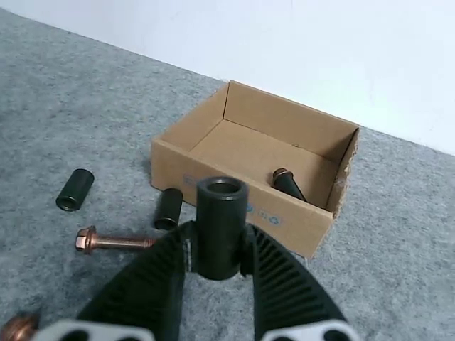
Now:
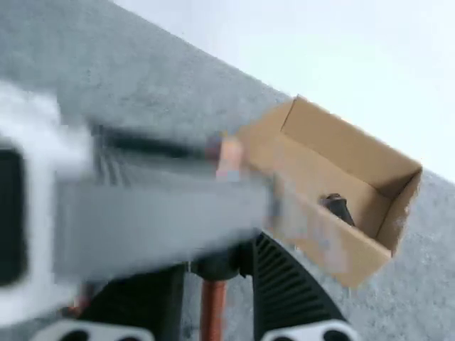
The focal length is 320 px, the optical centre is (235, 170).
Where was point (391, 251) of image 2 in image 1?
[332, 213]
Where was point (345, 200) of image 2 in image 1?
[291, 173]
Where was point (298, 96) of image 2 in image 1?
[231, 82]
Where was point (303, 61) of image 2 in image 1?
[234, 45]
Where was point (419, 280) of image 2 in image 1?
[372, 233]
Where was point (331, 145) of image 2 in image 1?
[273, 123]
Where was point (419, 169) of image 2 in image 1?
[356, 129]
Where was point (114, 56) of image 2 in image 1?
[39, 75]
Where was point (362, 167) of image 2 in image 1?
[306, 138]
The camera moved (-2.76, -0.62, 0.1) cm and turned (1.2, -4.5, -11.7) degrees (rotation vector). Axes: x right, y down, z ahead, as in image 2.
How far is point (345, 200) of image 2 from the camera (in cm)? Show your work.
Same point in image 1: (291, 173)
Lens distortion: small
With the camera's turn undone = (291, 173) rotated by (-1.2, 4.5, 11.7) degrees = (315, 194)
Disparity in x = 315 − 345 = -30 px
Pixels from centre = 315 − 235 = 80 px
Depth = (focal length × move right − pixels from centre × move ahead) / disparity = (320 × (-2.76) − 80 × 0.1) / (-30) = (-883.2 − 8) / (-30) = -891.2 / (-30) = 29.7 cm
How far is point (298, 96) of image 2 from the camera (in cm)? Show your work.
Same point in image 1: (231, 82)
Lens distortion: small
With the camera's turn undone = (231, 82) rotated by (-1.2, 4.5, 11.7) degrees = (273, 92)
Disparity in x = 273 − 298 = -25 px
Pixels from centre = 273 − 235 = 38 px
Depth = (focal length × move right − pixels from centre × move ahead) / disparity = (320 × (-2.76) − 38 × 0.1) / (-25) = (-883.2 − 3.8) / (-25) = -887 / (-25) = 35.5 cm
